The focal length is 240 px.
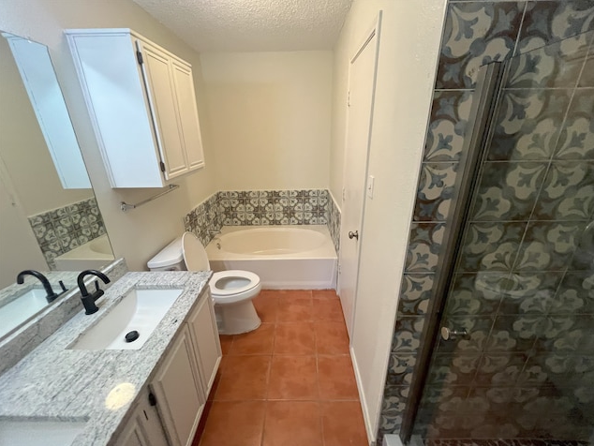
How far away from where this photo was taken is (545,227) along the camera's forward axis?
863 millimetres

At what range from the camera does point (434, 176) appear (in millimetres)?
760

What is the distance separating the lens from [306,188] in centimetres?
310

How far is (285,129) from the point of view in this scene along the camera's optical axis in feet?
9.39

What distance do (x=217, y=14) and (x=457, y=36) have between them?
1858 millimetres

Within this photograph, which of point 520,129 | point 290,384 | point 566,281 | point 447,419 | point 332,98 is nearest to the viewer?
point 520,129

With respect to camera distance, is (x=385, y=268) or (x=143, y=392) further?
(x=385, y=268)

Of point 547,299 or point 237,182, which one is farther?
point 237,182

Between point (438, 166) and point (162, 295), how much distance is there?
1.42m

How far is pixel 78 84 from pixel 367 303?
1871mm

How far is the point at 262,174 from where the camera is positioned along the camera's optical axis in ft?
10.00

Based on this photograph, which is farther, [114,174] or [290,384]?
[290,384]

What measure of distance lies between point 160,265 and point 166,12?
70.4 inches

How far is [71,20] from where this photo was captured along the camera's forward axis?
117cm

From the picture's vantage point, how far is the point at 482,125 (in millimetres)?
682

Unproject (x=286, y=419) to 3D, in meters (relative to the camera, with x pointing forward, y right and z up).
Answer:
(1.43, -0.06, -1.16)

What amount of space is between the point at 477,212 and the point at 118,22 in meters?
2.14

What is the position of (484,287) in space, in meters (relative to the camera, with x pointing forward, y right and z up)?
(0.95, 0.73, -0.25)

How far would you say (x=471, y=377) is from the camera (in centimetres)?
111

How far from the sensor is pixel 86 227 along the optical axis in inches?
47.9

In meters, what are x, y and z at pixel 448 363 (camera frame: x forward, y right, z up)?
(1.07, 0.66, -0.61)

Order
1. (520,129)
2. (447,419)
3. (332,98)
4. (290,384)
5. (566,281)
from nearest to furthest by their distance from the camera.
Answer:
(520,129) → (566,281) → (447,419) → (290,384) → (332,98)

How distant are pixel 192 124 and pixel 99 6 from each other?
716 mm
